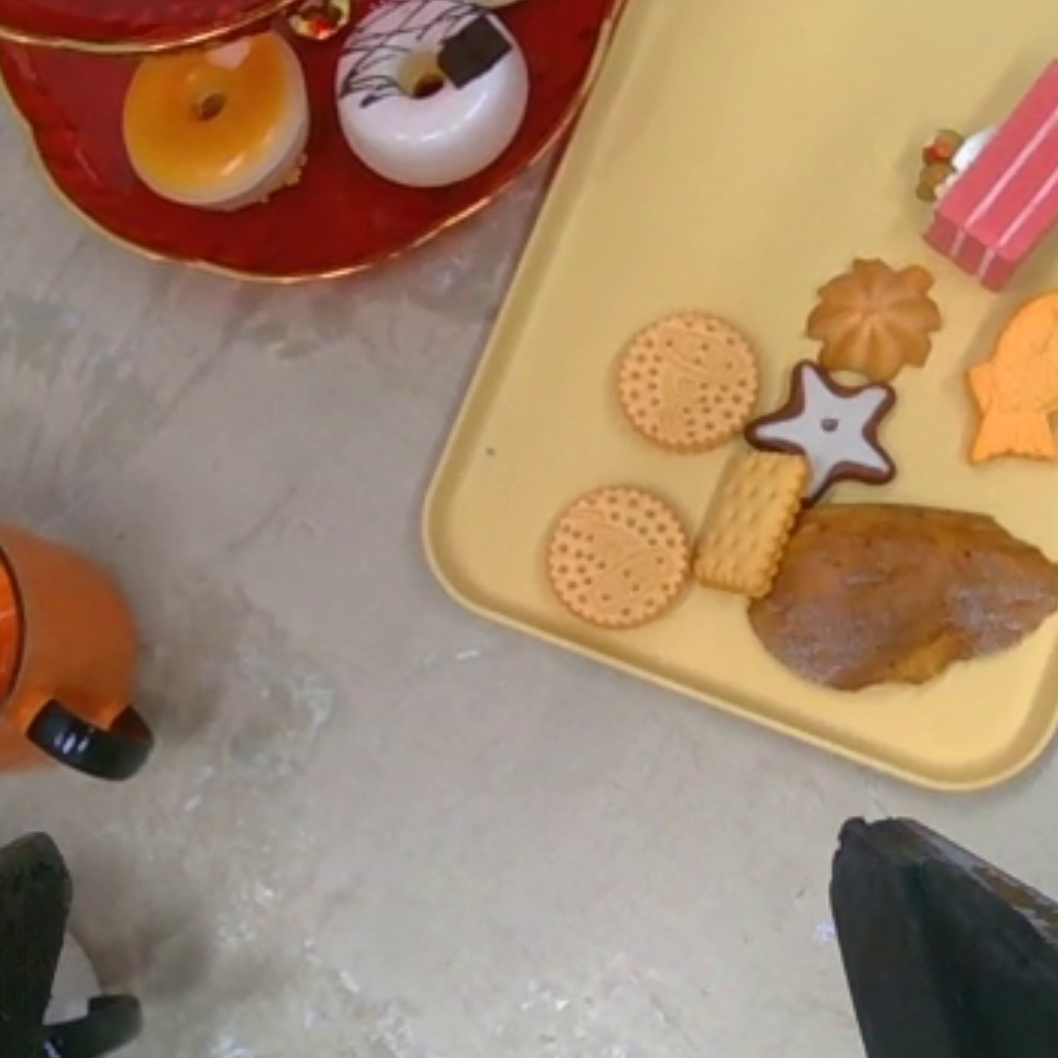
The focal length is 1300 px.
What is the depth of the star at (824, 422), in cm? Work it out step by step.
True size ≈ 4.4 cm
Edges: (791, 389), (883, 480)
Size in the image = sqrt((883 - 791)^2 + (480 - 389)^2) = 129 px
Distance from the camera = focal length * true size / size in the image = 1300 * 4.4 / 129 = 44.3 cm
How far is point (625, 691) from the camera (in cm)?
44.4
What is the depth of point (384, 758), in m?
0.454
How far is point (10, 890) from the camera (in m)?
0.129
